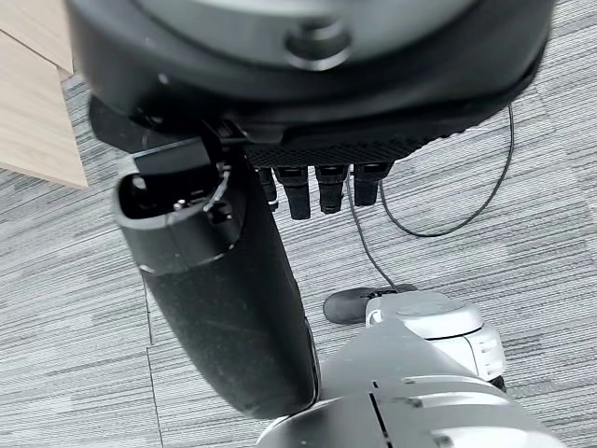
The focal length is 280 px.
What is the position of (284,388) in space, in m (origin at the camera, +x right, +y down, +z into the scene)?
(-0.004, 0.047, 0.086)

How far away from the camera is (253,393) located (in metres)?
0.084

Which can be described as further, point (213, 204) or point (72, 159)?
point (72, 159)

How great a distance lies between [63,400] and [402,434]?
1.118 meters

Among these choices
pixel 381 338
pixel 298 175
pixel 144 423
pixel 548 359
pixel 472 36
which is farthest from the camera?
pixel 144 423

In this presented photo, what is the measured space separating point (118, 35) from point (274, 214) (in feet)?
2.084

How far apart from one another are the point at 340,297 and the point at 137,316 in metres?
0.560

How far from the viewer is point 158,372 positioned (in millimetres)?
728

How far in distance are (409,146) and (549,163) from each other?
0.657 m

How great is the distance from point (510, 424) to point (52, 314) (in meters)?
1.159

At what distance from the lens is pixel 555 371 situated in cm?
51.0

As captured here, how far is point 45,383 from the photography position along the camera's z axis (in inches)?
33.87

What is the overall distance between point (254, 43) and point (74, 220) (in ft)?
3.553

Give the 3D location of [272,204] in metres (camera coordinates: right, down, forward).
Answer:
(-0.016, -0.018, 0.179)

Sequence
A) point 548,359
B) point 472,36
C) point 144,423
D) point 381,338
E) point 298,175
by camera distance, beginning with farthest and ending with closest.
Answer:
point 144,423 > point 548,359 > point 381,338 > point 298,175 > point 472,36

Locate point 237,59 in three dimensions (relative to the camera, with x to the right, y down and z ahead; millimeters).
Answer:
(-9, -27, 44)

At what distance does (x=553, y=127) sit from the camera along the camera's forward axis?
540mm

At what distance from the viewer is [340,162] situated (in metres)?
0.083

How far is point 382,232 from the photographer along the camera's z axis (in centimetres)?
60.2

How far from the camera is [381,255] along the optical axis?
0.597 meters

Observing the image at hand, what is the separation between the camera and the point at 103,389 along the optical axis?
0.780 meters

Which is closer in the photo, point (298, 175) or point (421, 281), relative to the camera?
point (298, 175)

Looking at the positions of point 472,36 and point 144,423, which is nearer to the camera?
point 472,36
